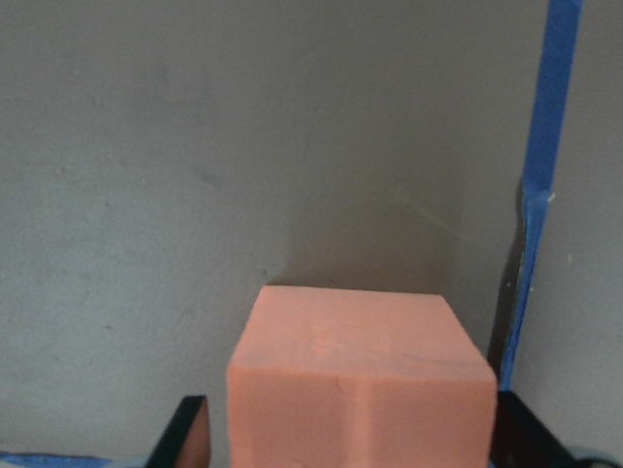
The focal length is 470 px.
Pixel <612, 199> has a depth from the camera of 152 mm.
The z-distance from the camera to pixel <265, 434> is 107 mm.
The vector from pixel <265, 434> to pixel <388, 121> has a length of 99 mm.
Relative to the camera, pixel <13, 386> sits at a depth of 175 mm.
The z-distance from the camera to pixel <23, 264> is 166 mm.
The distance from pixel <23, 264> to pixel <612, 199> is 202 mm.
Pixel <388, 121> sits 151 mm from the camera.
